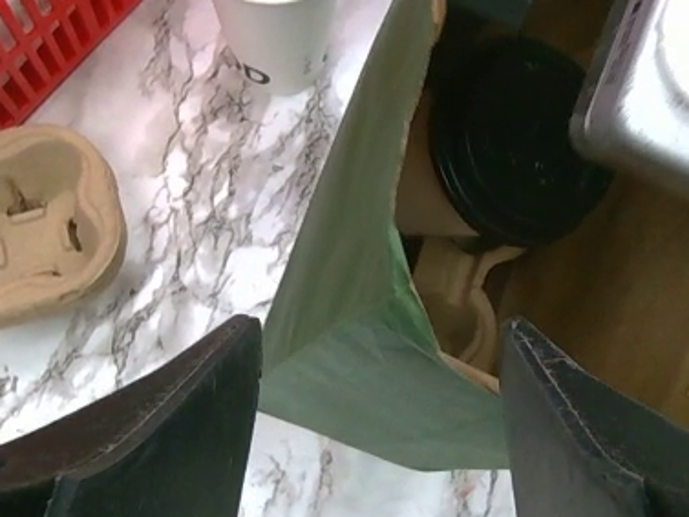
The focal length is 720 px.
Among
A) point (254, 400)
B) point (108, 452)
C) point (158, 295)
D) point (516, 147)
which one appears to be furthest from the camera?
point (158, 295)

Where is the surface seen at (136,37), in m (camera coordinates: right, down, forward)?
(-0.142, -0.152, 0.502)

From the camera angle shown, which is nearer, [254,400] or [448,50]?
[254,400]

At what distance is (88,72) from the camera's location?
19.35 inches

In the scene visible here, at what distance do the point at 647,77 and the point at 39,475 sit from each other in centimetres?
11.9

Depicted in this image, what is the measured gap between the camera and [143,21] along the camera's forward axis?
507mm

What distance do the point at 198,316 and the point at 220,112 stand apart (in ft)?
0.462

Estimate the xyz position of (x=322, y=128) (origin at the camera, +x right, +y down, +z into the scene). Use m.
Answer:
(-0.014, -0.088, 0.484)

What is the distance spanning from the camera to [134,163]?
46.9 cm

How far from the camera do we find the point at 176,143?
0.475 meters

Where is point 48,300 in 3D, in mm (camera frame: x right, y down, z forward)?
(-148, 21, 373)

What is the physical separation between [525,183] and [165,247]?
0.249 m

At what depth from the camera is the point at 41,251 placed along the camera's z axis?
42.6cm

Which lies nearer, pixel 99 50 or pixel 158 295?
pixel 158 295

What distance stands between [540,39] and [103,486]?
269 mm

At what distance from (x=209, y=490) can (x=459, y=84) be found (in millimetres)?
203

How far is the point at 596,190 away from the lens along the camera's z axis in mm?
295

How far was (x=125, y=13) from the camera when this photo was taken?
1.620 ft

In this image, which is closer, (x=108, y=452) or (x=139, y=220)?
(x=108, y=452)

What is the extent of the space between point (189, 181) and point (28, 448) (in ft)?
1.286

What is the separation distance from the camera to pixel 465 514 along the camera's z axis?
40.1cm

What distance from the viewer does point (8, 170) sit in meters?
0.410

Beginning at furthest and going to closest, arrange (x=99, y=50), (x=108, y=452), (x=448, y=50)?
(x=99, y=50), (x=448, y=50), (x=108, y=452)
